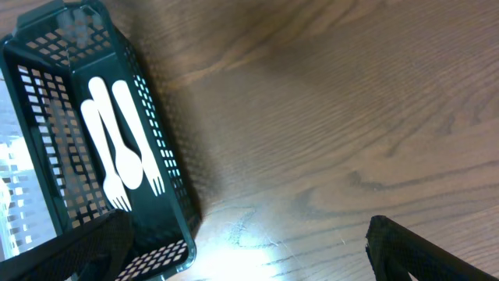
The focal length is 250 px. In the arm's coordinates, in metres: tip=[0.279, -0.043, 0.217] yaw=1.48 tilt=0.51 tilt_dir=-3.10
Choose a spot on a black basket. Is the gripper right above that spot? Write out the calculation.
Black basket: at (66, 47)
Going straight down, the gripper lands at: (262, 180)
Gap right in the picture: about -0.236 m
Gap up in the picture: about 0.162 m
Picture right, in the arm's axes = (cos(yaw), sin(yaw)) = (cos(1.48), sin(1.48)) = (0.091, 0.996)
Picture up, in the arm's axes = (-sin(yaw), cos(yaw)) = (-0.996, 0.091)
Move = gap right * picture right + gap up * picture up = -0.236 * (0.091, 0.996) + 0.162 * (-0.996, 0.091) = (-0.183, -0.220) m
Goal = tip + move = (0.279, -0.043) + (-0.183, -0.220) = (0.096, -0.263) m
Length of the move = sqrt((-0.183)^2 + (-0.220)^2) = 0.286 m
Lined up (within 0.02 m)? 0.286 >= 0.02, so no
